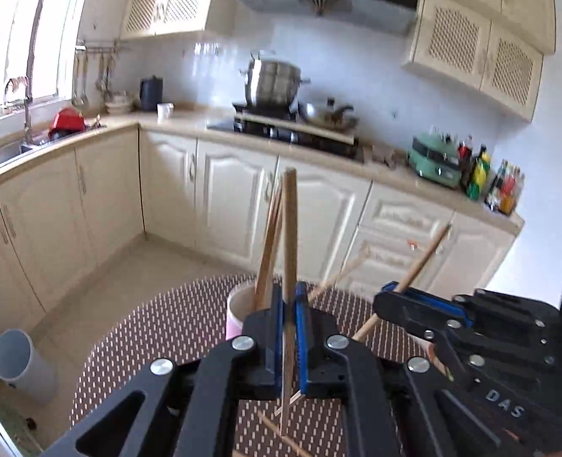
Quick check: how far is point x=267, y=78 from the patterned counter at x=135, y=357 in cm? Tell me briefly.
I get 136.2 cm.
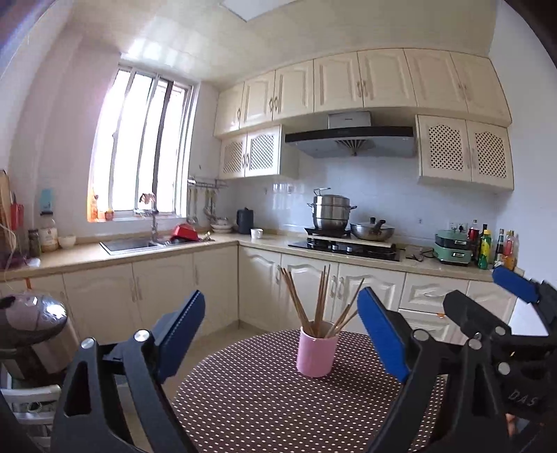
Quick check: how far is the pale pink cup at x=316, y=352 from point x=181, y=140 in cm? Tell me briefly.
I get 225.4 cm.
